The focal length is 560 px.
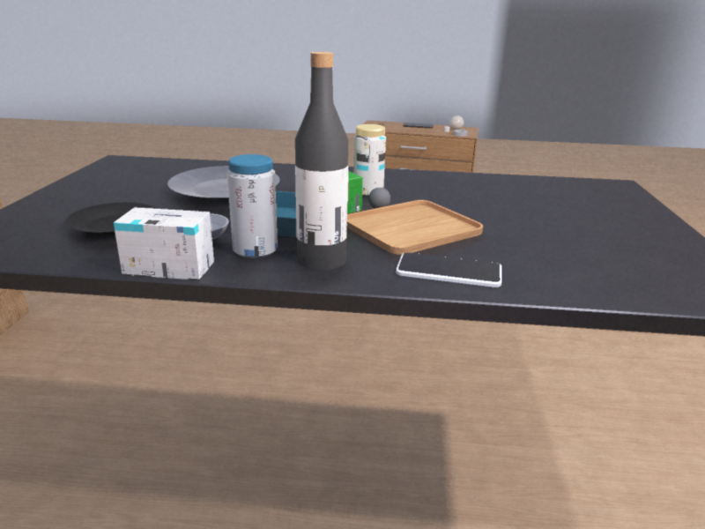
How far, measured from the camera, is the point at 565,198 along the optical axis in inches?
46.47

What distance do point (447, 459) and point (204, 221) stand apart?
3.503 ft

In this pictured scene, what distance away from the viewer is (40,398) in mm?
1752

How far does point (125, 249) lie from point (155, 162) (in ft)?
2.072

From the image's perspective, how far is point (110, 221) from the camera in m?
0.990

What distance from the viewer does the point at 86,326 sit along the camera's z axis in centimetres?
213.4

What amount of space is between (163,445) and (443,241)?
3.546ft

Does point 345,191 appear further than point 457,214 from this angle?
No

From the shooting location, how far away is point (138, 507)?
138.6 centimetres

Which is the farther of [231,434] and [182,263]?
[231,434]

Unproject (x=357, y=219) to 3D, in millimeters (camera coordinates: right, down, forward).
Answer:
(9, -83, 1033)

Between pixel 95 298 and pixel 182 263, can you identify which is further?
pixel 95 298

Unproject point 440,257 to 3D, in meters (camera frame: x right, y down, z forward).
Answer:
(0.136, -0.012, 0.875)

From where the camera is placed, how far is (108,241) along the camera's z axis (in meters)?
0.922

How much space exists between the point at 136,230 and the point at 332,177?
11.05 inches

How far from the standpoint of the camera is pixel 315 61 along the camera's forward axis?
0.741 m

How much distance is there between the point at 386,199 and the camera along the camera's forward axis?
1.069 m
